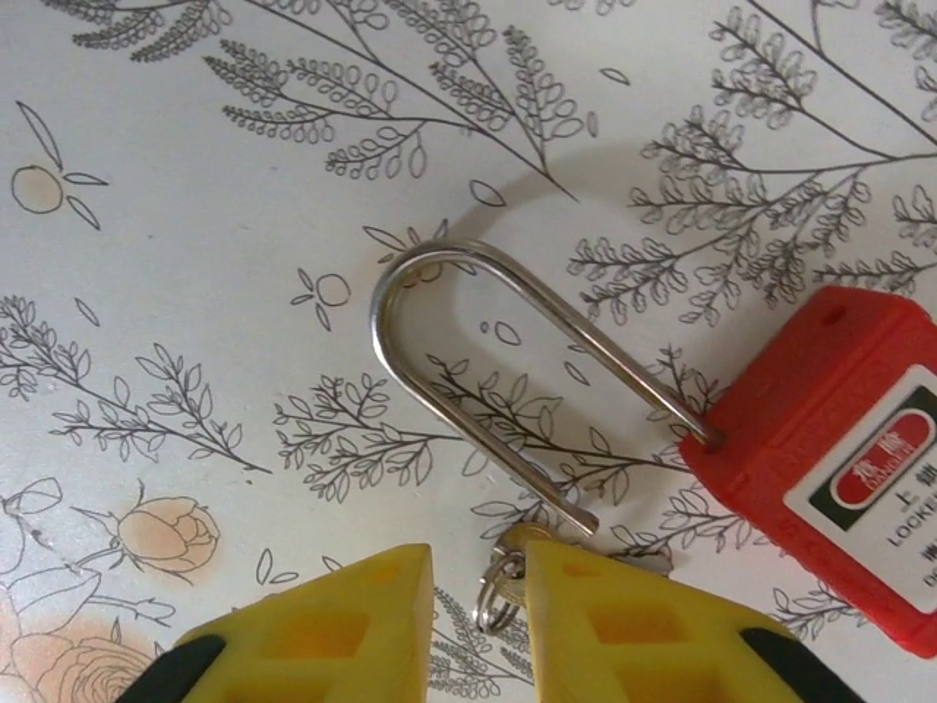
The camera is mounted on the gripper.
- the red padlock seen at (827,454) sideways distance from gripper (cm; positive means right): 5.0
